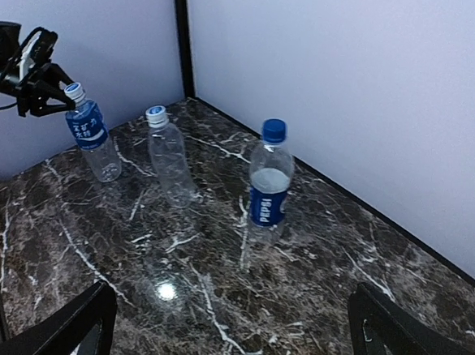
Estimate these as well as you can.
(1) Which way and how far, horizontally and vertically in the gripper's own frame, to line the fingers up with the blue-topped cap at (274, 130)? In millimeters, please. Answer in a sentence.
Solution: In the gripper's own frame, pointing the fingers straight at the blue-topped cap at (274, 130) calls for a shift of 49 mm to the right and 23 mm down.
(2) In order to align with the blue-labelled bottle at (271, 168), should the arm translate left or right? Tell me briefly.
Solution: Right, judging by the image.
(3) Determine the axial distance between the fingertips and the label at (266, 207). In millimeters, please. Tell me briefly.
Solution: 270 mm more.
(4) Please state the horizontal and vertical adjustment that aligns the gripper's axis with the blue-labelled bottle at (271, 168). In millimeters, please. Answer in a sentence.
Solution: Move the gripper 49 mm to the right and 76 mm down.
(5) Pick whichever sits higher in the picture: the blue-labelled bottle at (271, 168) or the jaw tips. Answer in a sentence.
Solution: The blue-labelled bottle at (271, 168) is higher in the picture.
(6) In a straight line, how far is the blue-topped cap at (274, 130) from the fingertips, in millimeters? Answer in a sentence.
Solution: I estimate 264 mm.
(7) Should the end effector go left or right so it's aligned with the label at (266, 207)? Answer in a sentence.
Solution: For the label at (266, 207), it's right.
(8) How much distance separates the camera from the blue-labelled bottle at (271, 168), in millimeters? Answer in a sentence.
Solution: I'd estimate 359 mm.
